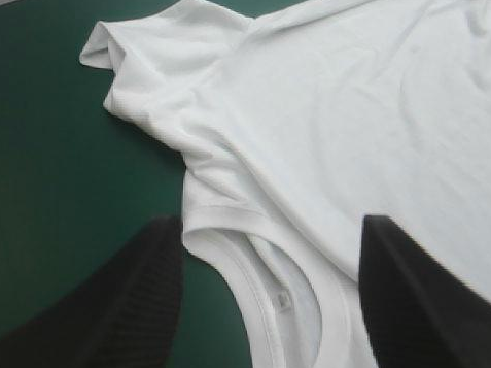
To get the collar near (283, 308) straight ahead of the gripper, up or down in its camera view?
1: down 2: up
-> 1
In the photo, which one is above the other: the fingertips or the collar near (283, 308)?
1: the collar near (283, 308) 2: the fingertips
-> 2
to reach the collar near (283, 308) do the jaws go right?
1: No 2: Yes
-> 2
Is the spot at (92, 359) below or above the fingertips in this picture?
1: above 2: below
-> 2
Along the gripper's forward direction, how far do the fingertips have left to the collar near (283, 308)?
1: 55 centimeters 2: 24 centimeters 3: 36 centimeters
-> 2
